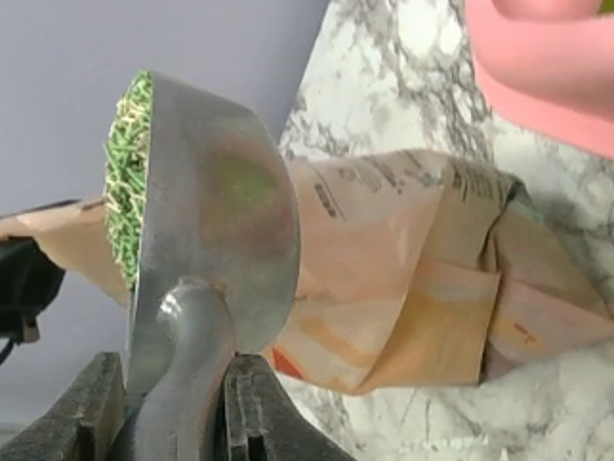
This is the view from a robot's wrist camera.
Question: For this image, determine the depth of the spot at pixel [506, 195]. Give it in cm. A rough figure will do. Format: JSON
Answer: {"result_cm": 39}

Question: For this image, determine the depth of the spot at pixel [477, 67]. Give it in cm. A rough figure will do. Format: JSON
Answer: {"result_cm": 36}

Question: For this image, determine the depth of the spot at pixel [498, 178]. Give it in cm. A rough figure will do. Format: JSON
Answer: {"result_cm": 39}

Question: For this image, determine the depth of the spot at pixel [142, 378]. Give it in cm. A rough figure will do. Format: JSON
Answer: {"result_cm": 14}

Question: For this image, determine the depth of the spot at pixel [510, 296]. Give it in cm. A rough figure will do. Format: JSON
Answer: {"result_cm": 37}

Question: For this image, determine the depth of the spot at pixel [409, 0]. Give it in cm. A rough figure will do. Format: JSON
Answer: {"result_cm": 62}

